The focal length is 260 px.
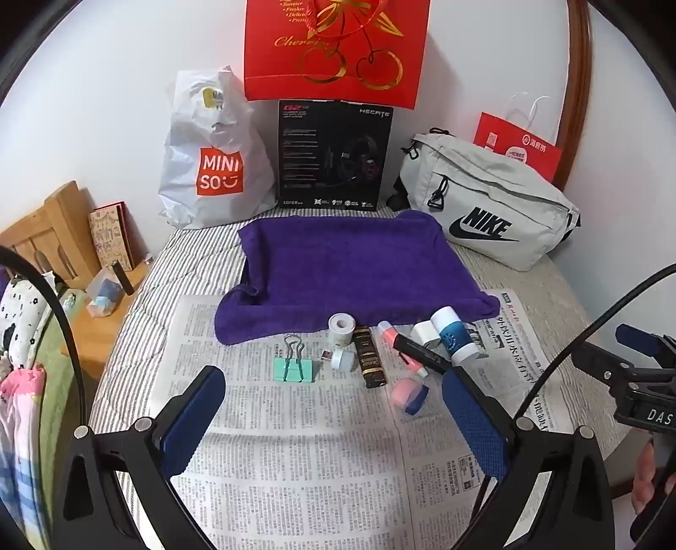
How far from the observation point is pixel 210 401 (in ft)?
0.29

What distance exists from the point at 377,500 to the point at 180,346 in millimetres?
283

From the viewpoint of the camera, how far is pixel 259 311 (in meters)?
0.29

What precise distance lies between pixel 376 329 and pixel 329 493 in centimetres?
20.4

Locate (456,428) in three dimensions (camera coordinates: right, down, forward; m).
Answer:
(0.133, 0.145, 0.231)

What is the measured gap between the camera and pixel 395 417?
243 millimetres

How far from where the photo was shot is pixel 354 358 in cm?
29.6

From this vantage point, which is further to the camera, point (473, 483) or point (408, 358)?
point (408, 358)

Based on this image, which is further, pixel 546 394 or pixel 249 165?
pixel 249 165

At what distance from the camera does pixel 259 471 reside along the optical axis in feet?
0.63

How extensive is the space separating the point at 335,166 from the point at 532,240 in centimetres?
41.6

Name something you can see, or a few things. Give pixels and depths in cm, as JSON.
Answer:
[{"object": "black stick", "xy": [423, 353], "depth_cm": 27.9}, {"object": "black box", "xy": [334, 157], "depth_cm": 44.8}, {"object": "pink tube", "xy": [391, 334], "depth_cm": 30.9}, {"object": "purple towel", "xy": [351, 262], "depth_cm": 40.8}, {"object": "mint binder clip", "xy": [294, 364], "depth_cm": 26.7}, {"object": "newspaper", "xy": [304, 457], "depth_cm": 20.7}]

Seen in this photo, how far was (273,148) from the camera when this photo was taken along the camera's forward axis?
0.46m

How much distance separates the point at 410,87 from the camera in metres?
0.34

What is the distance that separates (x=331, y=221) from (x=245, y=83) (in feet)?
1.01

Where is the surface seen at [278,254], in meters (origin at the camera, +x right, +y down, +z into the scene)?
(-0.090, -0.063, 0.411)

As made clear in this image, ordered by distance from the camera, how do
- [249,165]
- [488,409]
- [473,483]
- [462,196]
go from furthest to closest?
[462,196]
[249,165]
[473,483]
[488,409]

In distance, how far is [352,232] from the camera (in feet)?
1.48
